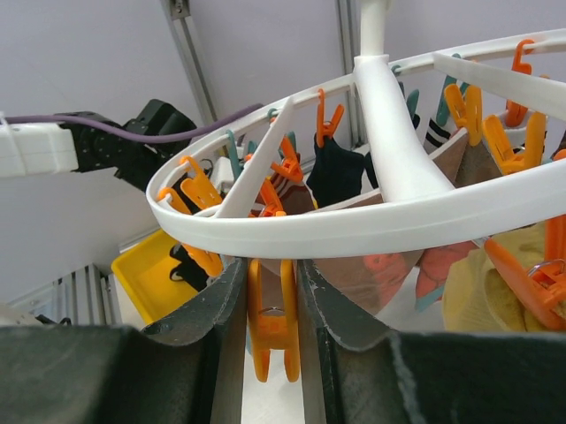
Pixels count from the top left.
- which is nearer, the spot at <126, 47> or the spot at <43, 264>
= spot at <126, 47>
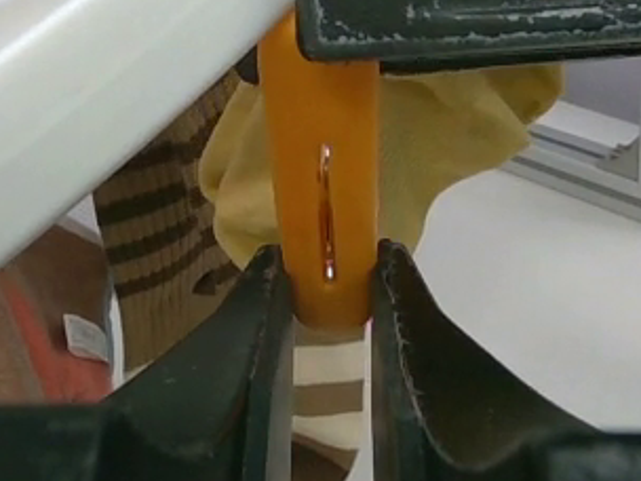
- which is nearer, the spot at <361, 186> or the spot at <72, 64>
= spot at <72, 64>
